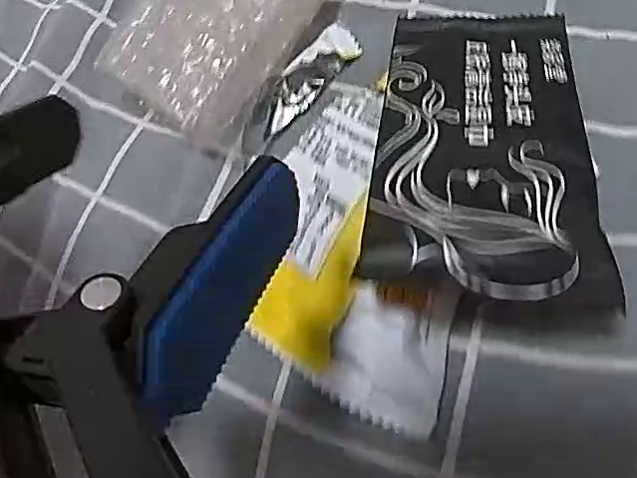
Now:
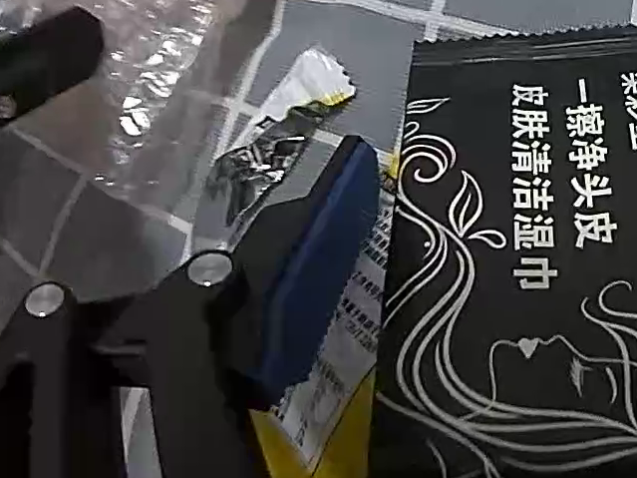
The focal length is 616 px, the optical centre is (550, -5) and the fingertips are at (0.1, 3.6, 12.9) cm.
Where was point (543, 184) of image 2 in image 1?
[485, 91]
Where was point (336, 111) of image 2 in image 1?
[348, 63]
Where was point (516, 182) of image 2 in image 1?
[467, 89]
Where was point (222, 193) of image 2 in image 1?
[263, 120]
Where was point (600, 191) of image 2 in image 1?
[524, 97]
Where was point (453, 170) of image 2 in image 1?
[424, 82]
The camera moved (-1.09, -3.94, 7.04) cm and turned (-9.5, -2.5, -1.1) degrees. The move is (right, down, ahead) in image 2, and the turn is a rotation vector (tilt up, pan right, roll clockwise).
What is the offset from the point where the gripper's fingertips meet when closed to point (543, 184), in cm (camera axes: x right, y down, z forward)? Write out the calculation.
Same point in image 1: (485, 91)
Lens distortion: small
Without the rotation = (485, 91) rotated by (9.5, 2.5, 1.1) degrees = (512, -13)
Parallax in y = -13 - 184 = -197 px
Pixels from centre = -13 - (-5) = -8 px
Depth = (focal length · move down - pixels from centre · move ahead) / parallax = (616 · (-3.94) - (-8) · 7.04) / (-197) = (-2427.04 - (-56.32)) / (-197) = -2370.72 / (-197) = 12.0 cm
Right of the camera = (x - centre x) · depth / focal length = (543 - 550) · 12.0 / 616 = -0.1 cm
Down from the camera = (y - centre y) · depth / focal length = (184 - (-5)) · 12.0 / 616 = 3.7 cm
Offset = (right, down, depth) - fingertips = (-0.1, 3.7, 12.0) - (0.1, 3.6, 12.9) = (-0.2, 0.1, -0.9) cm
Between the fingers? yes
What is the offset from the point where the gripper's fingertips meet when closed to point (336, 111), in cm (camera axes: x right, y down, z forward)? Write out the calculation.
Same point in image 1: (348, 63)
Lens distortion: significant, but it mostly cancels in the depth
Without the rotation = (348, 63) rotated by (9.5, 2.5, 1.1) degrees = (378, -43)
Parallax in y = -43 - 111 = -154 px
Pixels from centre = -43 - (-5) = -38 px
Depth = (focal length · move down - pixels from centre · move ahead) / parallax = (616 · (-3.94) - (-38) · 7.04) / (-154) = (-2427.04 - (-267.52)) / (-154) = -2159.52 / (-154) = 14.0 cm
Right of the camera ≈ -5.2 cm
Down from the camera ≈ 2.8 cm
Offset = (right, down, depth) - fingertips = (-5.2, 2.8, 14.0) - (0.1, 3.6, 12.9) = (-5.3, -0.8, 1.1) cm
Between the fingers? no
